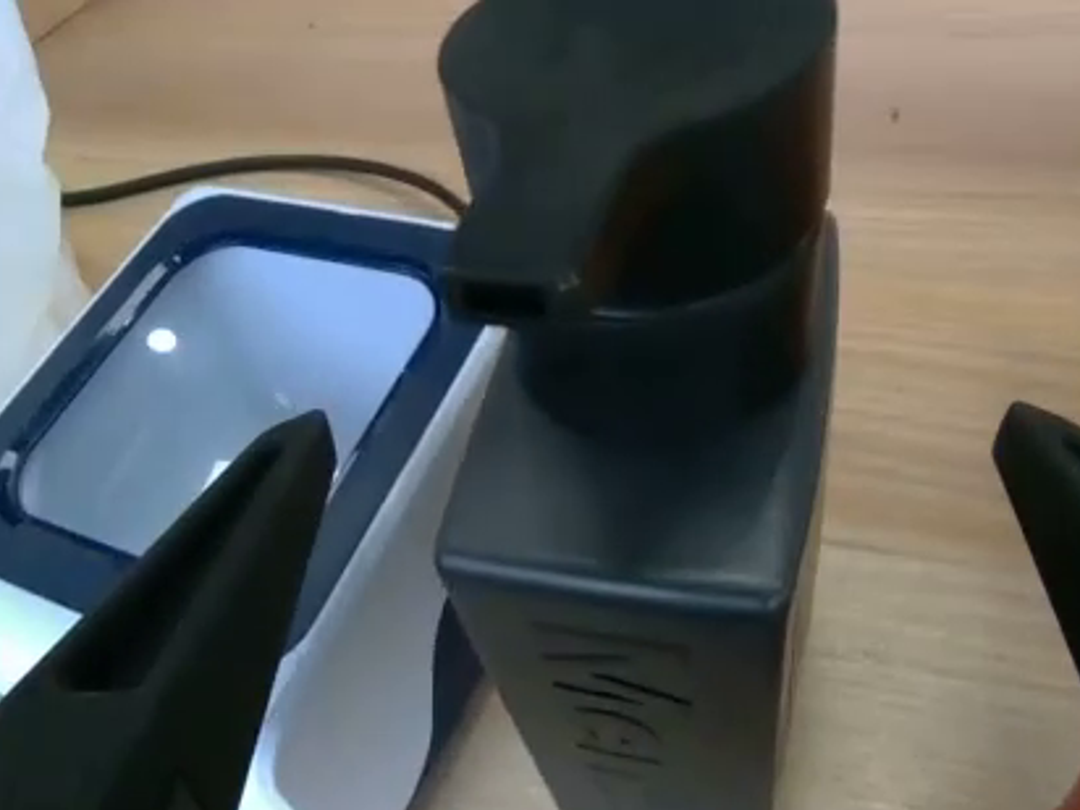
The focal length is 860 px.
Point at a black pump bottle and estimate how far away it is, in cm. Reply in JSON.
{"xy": [638, 106], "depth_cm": 6.9}
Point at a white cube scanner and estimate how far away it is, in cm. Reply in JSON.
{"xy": [263, 315], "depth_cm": 19.5}
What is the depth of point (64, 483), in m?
0.173
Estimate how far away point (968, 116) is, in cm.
34.3
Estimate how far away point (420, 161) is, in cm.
35.2
